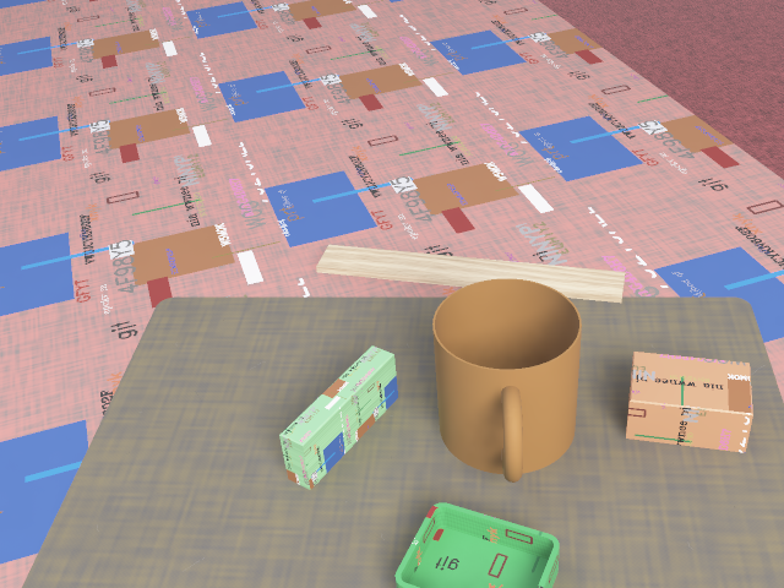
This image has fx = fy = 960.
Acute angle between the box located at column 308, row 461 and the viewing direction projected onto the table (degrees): 38
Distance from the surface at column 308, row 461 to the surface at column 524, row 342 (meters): 0.15
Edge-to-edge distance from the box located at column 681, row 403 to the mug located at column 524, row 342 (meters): 0.03
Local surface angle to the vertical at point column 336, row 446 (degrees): 0
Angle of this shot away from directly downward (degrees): 53
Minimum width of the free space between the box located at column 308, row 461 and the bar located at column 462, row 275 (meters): 0.12
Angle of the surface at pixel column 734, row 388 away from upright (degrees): 90
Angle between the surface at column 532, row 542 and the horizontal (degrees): 90
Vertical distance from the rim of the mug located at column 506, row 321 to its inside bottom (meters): 0.07
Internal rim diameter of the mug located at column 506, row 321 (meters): 0.08
